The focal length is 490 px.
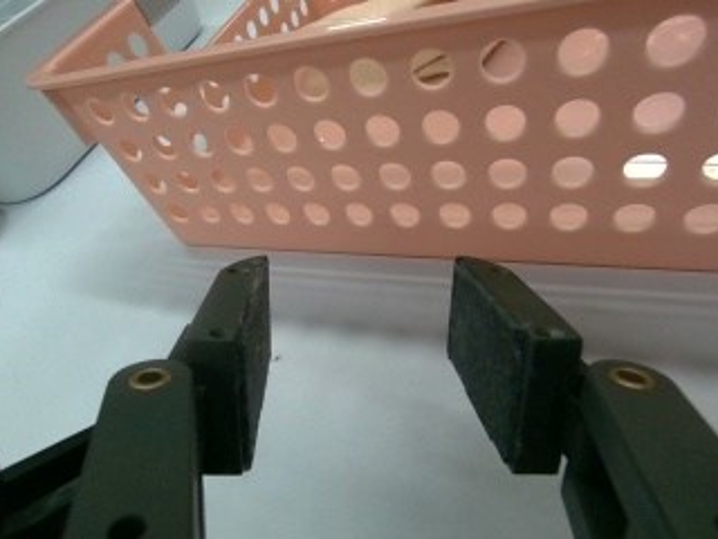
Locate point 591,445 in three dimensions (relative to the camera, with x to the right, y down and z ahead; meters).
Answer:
(0.032, 0.024, 0.069)

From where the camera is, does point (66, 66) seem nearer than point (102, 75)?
No

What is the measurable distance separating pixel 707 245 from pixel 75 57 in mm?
199

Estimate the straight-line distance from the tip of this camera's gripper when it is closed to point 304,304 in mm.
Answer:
59

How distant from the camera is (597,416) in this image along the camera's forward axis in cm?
6.6

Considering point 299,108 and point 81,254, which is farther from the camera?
point 81,254

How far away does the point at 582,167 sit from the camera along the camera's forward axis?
12.1cm

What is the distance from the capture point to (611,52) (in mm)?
98

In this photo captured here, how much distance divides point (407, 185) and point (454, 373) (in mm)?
55

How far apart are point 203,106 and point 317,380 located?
0.09 meters

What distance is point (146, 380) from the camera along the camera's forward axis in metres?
0.07

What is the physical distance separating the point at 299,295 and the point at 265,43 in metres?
0.09

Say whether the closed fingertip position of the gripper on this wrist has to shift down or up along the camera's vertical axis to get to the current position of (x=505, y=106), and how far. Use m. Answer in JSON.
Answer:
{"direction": "up", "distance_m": 0.045}

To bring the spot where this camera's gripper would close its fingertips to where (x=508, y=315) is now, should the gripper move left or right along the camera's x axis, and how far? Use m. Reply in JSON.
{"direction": "right", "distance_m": 0.024}

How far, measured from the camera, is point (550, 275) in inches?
5.99

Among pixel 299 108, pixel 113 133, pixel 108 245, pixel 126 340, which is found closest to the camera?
pixel 299 108

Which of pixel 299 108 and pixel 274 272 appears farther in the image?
pixel 274 272

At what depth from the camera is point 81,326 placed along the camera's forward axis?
18.8cm

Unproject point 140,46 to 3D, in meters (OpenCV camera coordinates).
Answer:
(-0.086, -0.088, 0.185)

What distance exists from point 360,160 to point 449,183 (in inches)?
1.00

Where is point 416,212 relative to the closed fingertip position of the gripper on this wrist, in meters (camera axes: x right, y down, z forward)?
(0.017, -0.026, 0.035)

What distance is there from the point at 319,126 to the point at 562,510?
0.11 m

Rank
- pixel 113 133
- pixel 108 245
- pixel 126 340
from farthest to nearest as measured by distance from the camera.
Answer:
pixel 108 245 → pixel 126 340 → pixel 113 133

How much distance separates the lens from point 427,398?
0.14 meters

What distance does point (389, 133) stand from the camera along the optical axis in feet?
0.42

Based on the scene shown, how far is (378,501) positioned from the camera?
0.12 meters

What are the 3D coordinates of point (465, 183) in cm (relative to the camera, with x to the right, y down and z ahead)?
(2.8, -2.3, 13.4)
